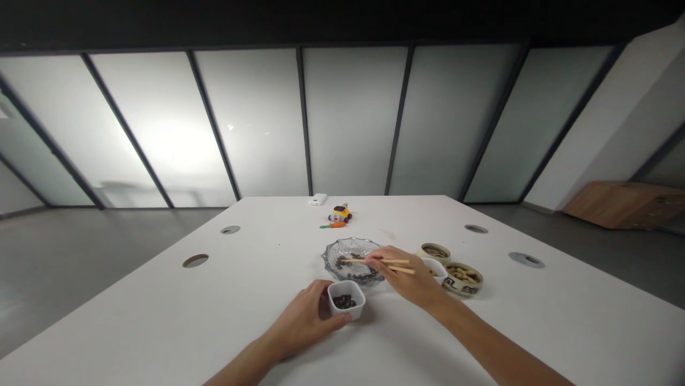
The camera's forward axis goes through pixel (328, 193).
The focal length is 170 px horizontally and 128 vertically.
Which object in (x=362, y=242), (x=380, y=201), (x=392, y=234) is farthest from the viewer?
(x=380, y=201)

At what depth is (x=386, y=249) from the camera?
0.308m

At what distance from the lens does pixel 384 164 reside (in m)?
1.909

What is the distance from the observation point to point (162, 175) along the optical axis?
231.7 centimetres

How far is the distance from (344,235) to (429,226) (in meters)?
0.350

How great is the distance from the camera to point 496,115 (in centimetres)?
174.1

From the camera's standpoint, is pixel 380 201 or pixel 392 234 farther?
pixel 380 201

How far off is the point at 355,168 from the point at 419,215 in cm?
95.5

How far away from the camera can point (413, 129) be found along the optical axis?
5.991 ft

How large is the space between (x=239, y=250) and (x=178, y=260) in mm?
169

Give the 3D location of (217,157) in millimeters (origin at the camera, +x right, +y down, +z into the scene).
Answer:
(-1367, -596, 2059)

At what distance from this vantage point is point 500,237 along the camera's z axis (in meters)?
0.592

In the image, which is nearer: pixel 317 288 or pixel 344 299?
pixel 317 288

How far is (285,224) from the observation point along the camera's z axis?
693 millimetres

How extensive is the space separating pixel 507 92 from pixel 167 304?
9.431 feet

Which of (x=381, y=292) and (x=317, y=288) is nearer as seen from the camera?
(x=317, y=288)

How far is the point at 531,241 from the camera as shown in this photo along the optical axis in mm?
565

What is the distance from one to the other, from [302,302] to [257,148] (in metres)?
2.004

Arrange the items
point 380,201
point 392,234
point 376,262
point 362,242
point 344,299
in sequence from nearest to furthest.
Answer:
point 376,262, point 344,299, point 362,242, point 392,234, point 380,201

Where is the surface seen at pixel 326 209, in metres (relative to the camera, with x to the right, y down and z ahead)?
(-0.006, 0.098, 0.821)

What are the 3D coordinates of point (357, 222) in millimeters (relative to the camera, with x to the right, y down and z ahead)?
(119, 154, 681)

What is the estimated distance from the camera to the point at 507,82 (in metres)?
1.525

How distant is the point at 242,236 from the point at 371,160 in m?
1.453
